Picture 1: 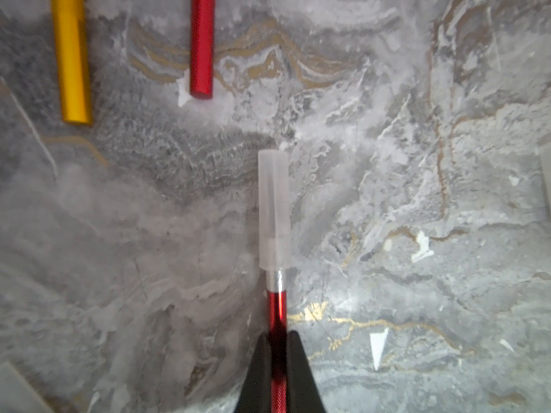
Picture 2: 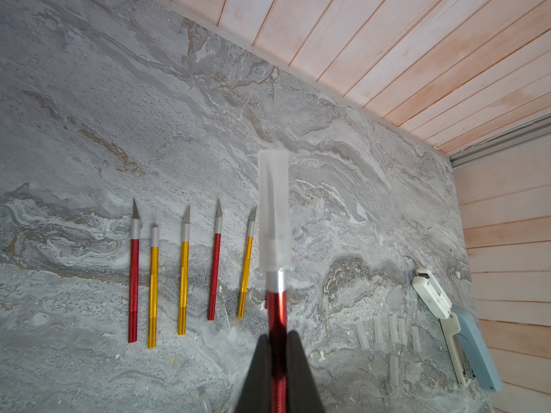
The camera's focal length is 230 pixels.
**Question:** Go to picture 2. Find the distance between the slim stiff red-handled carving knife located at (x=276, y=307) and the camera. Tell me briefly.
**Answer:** Looks like 8.6 cm.

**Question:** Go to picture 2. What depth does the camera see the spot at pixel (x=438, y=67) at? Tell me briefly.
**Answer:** About 44.6 cm.

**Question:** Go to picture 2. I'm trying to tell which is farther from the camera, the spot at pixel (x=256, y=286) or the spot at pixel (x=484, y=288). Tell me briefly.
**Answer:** The spot at pixel (x=484, y=288) is the farther one.

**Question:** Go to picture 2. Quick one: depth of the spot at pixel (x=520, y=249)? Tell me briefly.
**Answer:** 57.6 cm from the camera.

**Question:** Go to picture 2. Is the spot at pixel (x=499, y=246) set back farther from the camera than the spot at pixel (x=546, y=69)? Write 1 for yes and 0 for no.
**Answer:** 1

